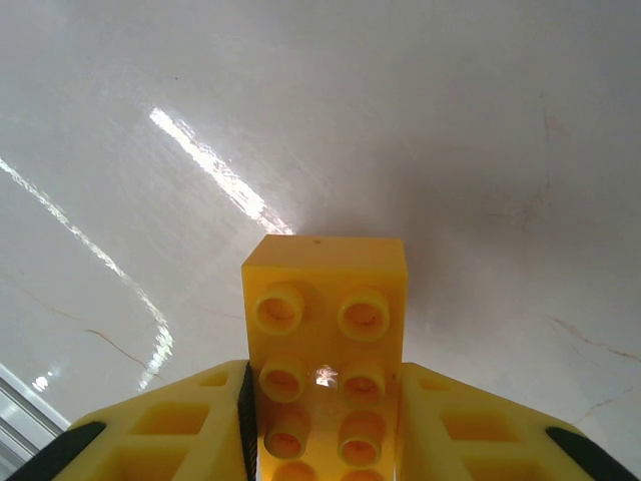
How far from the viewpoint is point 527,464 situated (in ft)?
0.188

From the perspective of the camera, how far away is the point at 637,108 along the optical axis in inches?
4.02

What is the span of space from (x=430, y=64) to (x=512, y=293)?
0.076 m

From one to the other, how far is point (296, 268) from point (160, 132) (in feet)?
0.301

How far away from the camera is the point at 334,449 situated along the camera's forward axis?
86mm

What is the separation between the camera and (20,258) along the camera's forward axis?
17.5 centimetres

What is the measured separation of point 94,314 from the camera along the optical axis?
0.576ft

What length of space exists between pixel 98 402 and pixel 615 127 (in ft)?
0.785

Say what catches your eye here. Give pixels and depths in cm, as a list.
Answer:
- orange brick (326, 286): 7.4 cm

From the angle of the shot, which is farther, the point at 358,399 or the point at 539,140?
the point at 539,140

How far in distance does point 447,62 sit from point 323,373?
0.292 ft

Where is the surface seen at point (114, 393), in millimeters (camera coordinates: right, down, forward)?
(-100, 75, 191)

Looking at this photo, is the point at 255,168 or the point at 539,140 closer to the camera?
the point at 539,140

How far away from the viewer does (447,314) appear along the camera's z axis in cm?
13.5

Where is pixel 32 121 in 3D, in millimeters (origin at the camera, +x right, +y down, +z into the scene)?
(-109, -45, 148)

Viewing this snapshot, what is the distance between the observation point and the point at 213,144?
0.134 meters

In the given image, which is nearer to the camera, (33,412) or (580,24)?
(580,24)

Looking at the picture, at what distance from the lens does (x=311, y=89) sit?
120mm
